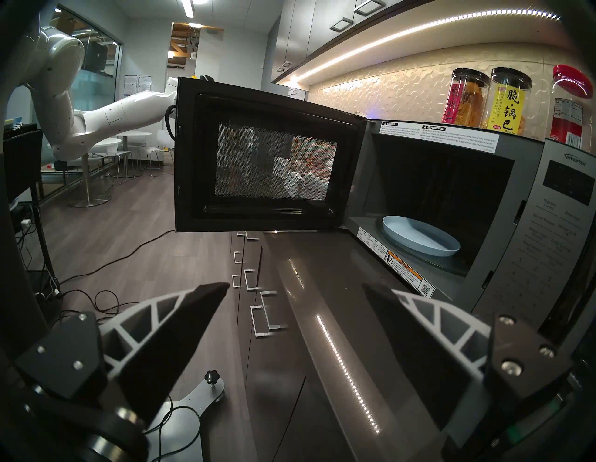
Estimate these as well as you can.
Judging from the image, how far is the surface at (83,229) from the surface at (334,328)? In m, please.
approximately 2.59 m

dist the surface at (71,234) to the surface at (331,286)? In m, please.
approximately 2.53 m

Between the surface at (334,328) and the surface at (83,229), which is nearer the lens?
the surface at (334,328)

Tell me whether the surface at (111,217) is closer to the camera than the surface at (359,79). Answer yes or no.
no

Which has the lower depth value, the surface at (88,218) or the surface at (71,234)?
the surface at (71,234)

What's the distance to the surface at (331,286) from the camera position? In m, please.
approximately 0.40 m

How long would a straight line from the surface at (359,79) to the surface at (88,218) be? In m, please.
approximately 2.78 m

